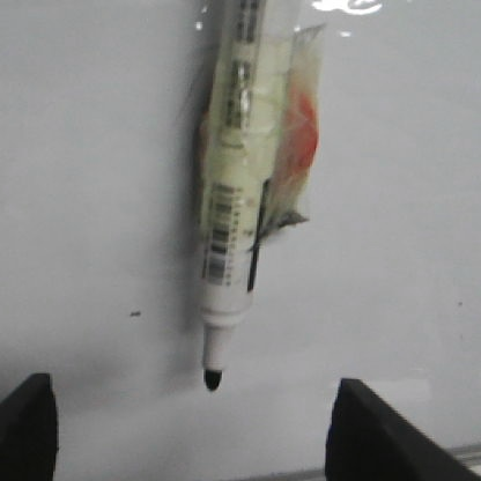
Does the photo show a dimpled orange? No.
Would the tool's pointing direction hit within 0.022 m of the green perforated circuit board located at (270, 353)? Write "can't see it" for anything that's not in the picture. can't see it
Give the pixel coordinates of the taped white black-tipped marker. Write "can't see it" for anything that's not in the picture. (229, 220)
